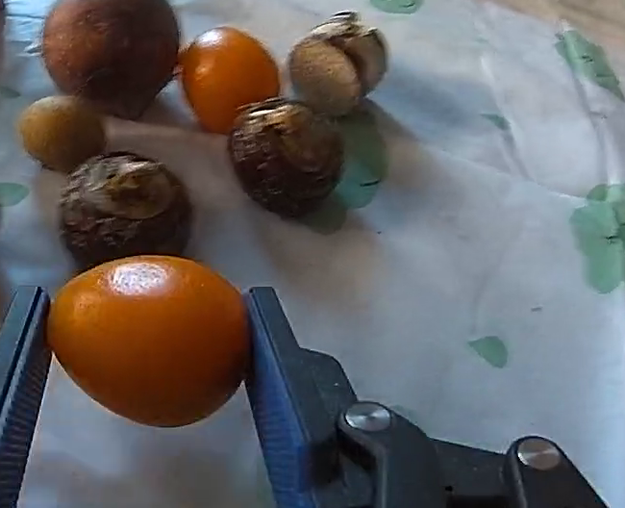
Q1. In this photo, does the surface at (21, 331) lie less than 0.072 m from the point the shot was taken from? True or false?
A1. False

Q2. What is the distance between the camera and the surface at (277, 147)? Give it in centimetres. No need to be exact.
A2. 17 cm

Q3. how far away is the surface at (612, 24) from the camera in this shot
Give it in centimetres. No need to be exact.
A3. 34 cm

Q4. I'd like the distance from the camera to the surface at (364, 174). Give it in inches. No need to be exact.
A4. 8 in

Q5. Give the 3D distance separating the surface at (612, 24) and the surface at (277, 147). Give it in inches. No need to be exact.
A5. 12 in

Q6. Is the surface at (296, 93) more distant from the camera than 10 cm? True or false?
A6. True

